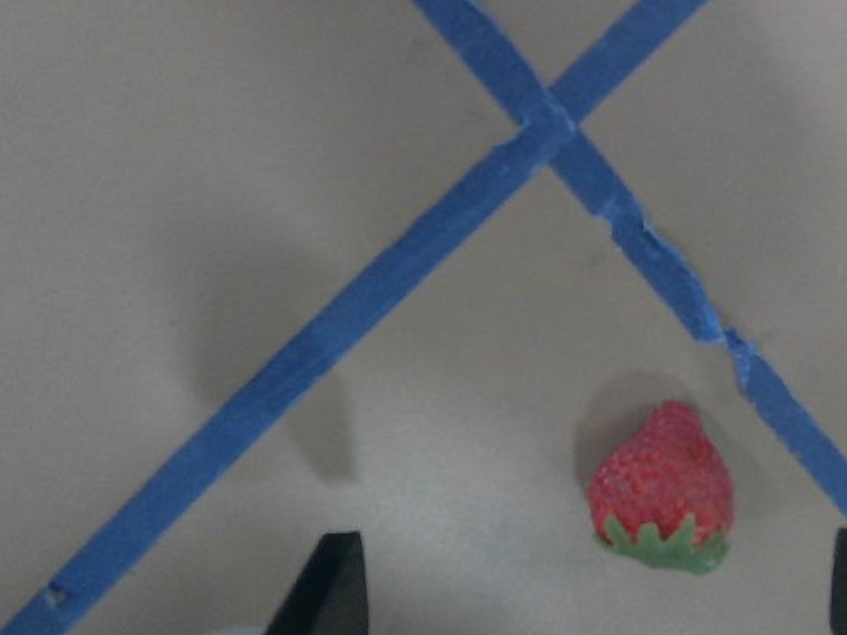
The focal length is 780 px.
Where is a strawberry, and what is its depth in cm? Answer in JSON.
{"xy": [659, 495], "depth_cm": 16.1}
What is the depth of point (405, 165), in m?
0.156
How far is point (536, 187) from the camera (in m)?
0.163
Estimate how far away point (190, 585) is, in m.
0.166
